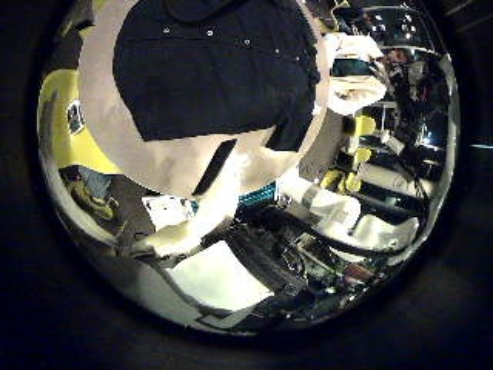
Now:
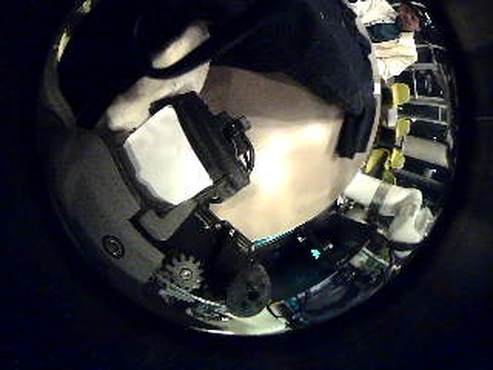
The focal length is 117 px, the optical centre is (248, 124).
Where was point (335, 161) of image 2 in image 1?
[262, 151]
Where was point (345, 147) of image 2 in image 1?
[271, 142]
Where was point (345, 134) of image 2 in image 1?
[273, 134]
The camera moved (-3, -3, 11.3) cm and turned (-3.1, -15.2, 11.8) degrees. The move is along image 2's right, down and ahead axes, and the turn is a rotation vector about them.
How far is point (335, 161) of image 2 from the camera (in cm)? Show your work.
In image 1: (262, 151)
Lens distortion: too large to triangulate
Estimated depth ≈ 18.2 cm
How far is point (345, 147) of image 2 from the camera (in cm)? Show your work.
In image 1: (271, 142)
Lens distortion: too large to triangulate
Estimated depth ≈ 17.2 cm
